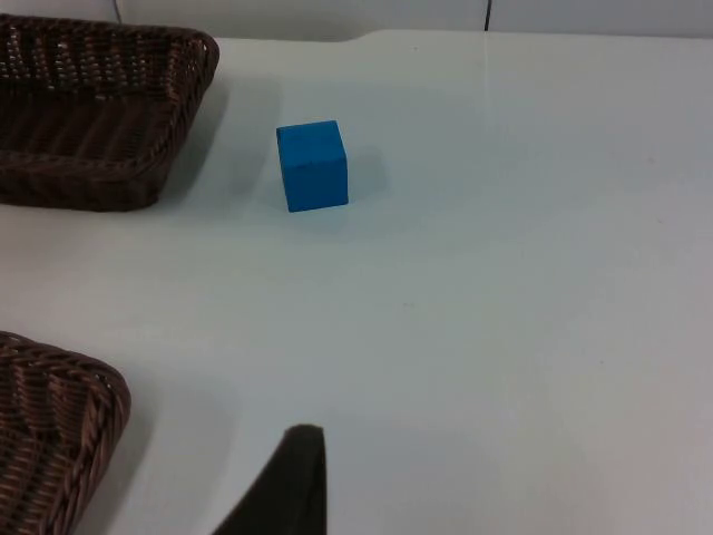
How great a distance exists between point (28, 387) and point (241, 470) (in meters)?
0.132

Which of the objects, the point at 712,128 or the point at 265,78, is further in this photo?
the point at 265,78

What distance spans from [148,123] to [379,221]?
22.7 cm

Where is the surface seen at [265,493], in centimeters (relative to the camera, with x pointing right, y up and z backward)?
(-1.2, -2.7, -9.0)

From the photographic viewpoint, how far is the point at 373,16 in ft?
2.346

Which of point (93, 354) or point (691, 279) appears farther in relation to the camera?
point (691, 279)

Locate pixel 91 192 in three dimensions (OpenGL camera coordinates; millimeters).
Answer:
(-199, 72, -518)

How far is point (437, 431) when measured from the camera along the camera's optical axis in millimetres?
420

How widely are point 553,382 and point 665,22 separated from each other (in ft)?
1.515

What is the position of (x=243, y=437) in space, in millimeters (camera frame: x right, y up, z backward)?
(-69, -93, -420)

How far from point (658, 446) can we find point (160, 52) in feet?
1.643

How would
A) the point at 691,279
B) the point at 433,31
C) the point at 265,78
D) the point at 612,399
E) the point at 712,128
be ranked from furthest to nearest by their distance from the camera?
the point at 433,31 → the point at 265,78 → the point at 712,128 → the point at 691,279 → the point at 612,399

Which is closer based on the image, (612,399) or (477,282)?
(612,399)

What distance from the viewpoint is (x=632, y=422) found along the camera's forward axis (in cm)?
42.3

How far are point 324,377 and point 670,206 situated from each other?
1.031 feet

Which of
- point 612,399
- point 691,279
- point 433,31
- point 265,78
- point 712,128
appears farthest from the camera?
point 433,31

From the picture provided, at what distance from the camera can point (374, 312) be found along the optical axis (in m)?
0.481

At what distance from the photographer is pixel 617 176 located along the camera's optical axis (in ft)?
1.873

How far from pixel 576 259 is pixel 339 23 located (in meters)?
0.381

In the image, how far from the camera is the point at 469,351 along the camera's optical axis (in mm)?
459

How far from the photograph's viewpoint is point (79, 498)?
1.113 ft

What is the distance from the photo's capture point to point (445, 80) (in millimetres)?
664

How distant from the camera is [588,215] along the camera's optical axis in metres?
0.541
